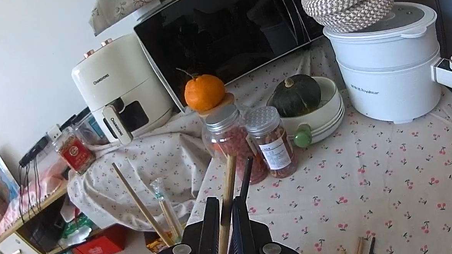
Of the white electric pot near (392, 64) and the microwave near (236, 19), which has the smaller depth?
white electric pot

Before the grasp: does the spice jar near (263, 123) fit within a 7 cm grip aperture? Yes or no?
Yes.

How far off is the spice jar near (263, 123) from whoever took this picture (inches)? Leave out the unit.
14.1

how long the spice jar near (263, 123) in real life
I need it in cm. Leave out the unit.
13.0

